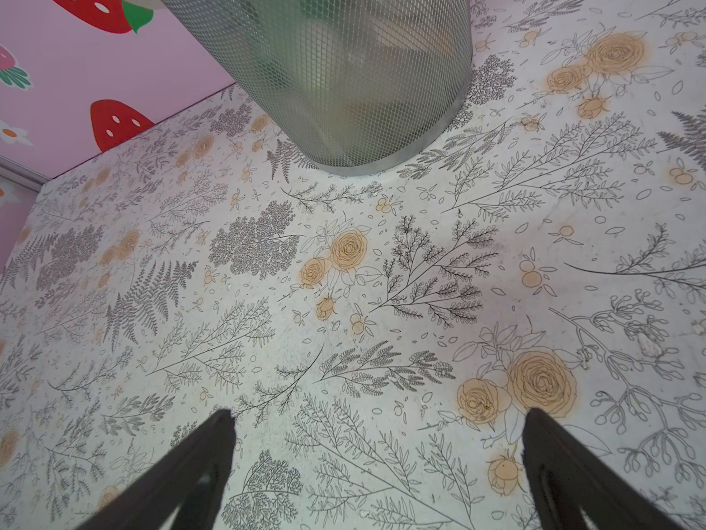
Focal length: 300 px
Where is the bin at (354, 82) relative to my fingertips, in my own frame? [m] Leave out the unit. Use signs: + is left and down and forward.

+0.020, -0.099, +0.188

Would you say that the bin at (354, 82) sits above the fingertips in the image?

yes

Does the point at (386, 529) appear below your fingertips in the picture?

yes

